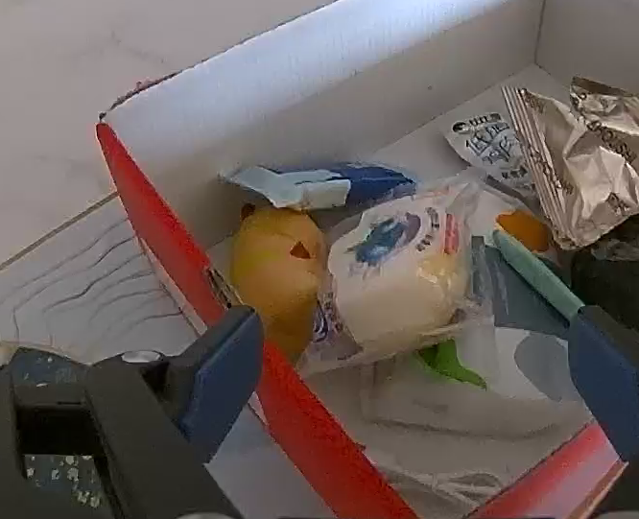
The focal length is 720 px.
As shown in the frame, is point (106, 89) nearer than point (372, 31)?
No

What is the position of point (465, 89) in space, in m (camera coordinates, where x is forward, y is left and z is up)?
(0.413, -0.086, 0.100)

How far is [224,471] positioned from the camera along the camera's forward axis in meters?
0.303

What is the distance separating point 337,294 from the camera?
26.9cm

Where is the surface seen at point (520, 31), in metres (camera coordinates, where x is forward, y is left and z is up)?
(0.406, -0.120, 0.136)

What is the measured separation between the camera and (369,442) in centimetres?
30.1

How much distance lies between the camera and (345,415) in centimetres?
30.7

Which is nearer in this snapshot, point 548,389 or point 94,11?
point 548,389

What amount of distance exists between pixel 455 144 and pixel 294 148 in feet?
0.312

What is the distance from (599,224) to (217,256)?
7.36 inches

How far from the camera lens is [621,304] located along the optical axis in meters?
0.309

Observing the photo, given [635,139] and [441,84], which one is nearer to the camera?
[635,139]

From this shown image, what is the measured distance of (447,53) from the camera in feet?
1.252

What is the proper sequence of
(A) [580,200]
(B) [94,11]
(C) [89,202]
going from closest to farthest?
(A) [580,200], (C) [89,202], (B) [94,11]

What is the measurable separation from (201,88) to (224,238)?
9.4 cm

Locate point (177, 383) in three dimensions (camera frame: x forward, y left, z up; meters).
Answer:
(0.107, 0.022, -0.019)

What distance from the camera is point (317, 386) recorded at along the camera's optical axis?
1.028 ft

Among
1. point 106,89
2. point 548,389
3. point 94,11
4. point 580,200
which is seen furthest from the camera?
point 94,11

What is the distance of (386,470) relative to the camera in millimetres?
291

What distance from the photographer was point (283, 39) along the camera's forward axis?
0.309m

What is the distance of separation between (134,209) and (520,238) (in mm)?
167

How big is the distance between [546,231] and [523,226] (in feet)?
0.036

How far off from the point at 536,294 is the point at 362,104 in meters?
0.137
